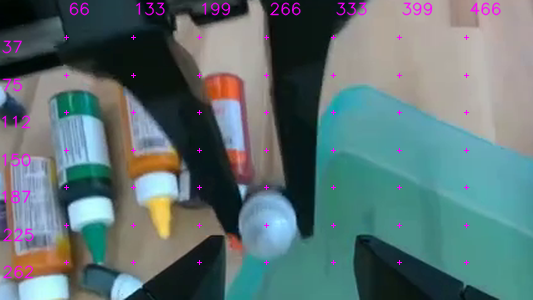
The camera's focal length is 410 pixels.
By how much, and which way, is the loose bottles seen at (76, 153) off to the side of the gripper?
13.3 cm left
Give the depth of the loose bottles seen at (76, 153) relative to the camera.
approx. 26.6 cm
